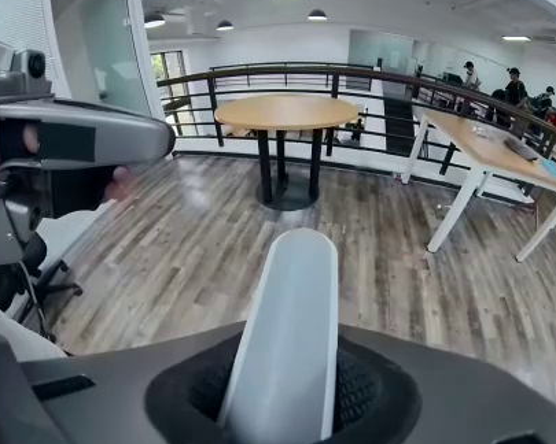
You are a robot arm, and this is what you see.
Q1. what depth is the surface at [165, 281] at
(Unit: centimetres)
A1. 119 cm.

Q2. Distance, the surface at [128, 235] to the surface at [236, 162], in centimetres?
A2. That's roughly 133 cm.

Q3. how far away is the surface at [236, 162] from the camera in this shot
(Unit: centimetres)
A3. About 227 cm.

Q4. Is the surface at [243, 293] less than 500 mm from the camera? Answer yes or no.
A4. No

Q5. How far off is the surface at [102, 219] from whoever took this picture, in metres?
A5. 1.67 m or so.

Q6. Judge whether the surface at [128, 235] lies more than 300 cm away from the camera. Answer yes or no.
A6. No

